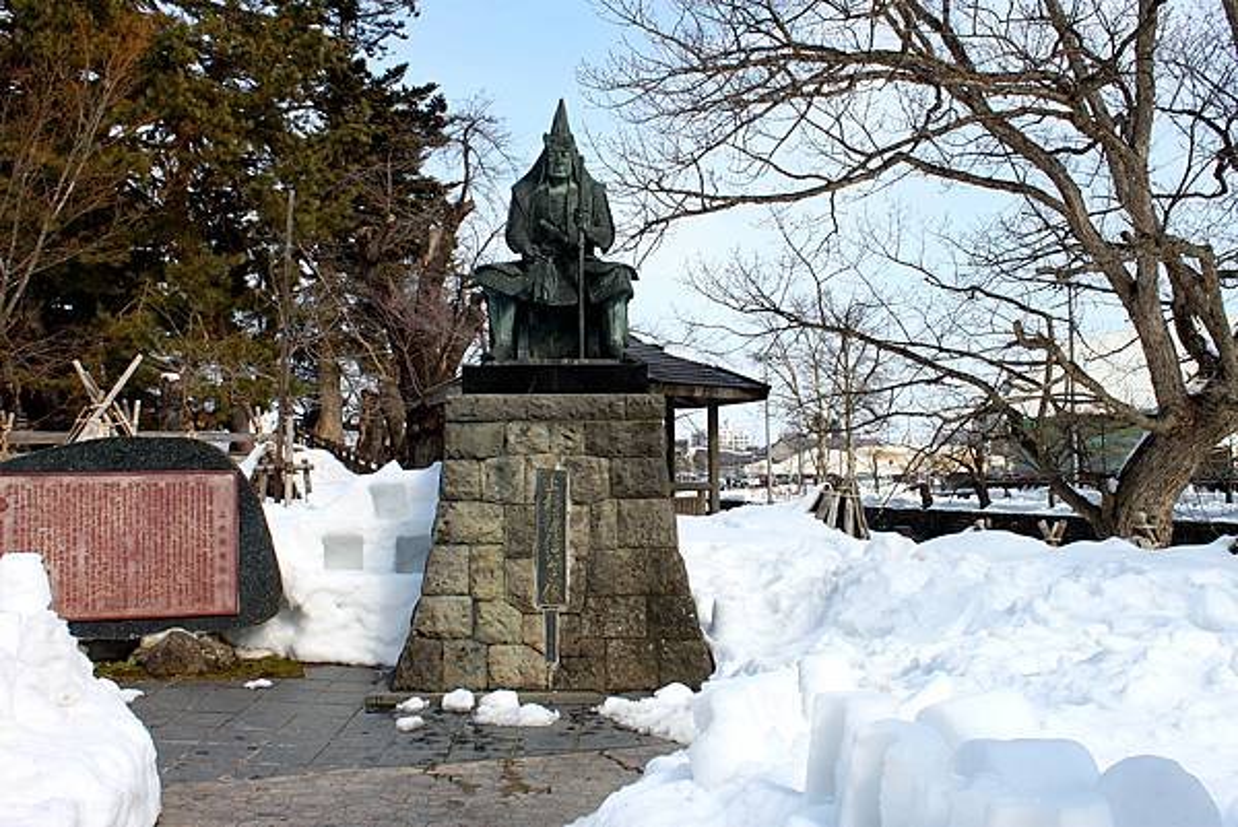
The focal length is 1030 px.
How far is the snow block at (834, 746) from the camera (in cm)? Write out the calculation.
Endpoints: (880, 692), (807, 795)
Real span: about 35.2 cm
Span in pixels = sqrt((880 - 807)^2 + (795 - 692)^2) = 126 px
Depth = focal length * real span / span in pixels = 1030 * 35.2 / 126 = 287.7 cm
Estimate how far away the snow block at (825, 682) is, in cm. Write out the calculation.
Endpoints: (809, 655), (809, 720)
Real span: about 24.1 cm
Span in pixels = 720 - 655 = 65 px
Depth = focal length * real span / span in pixels = 1030 * 24.1 / 65 = 381.9 cm
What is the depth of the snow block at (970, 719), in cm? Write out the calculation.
Endpoints: (916, 722), (1030, 704)
Real span: about 30.5 cm
Span in pixels = sqrt((1030 - 916)^2 + (722 - 704)^2) = 115 px
Depth = focal length * real span / span in pixels = 1030 * 30.5 / 115 = 273.2 cm
